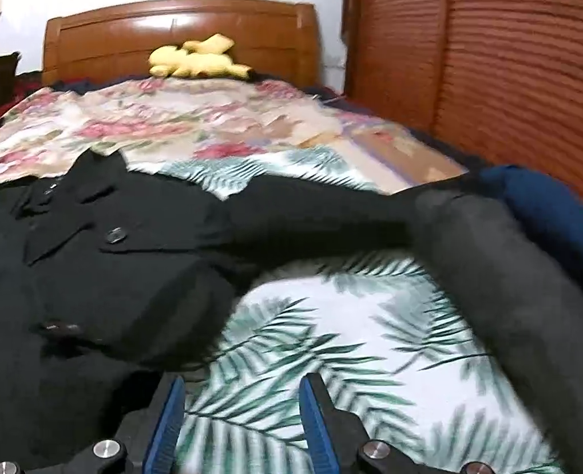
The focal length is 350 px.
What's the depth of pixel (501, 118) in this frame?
61.4 cm
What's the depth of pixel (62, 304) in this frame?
22.0 cm
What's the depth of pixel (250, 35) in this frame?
152.8 cm
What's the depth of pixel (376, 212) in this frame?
31.3 cm
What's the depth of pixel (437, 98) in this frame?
83.6 cm
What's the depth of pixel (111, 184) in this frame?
39.7 cm
